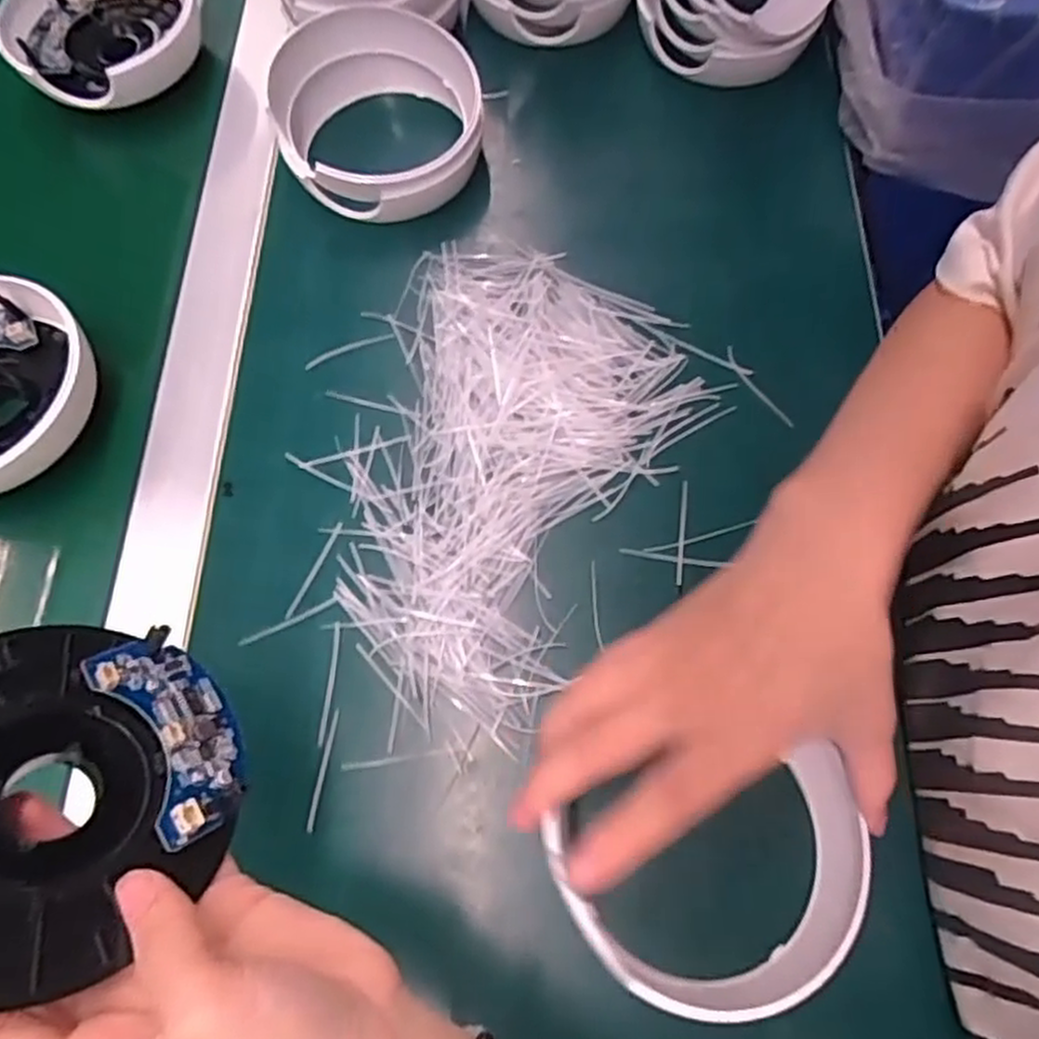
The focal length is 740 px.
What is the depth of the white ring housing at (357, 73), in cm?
43.3
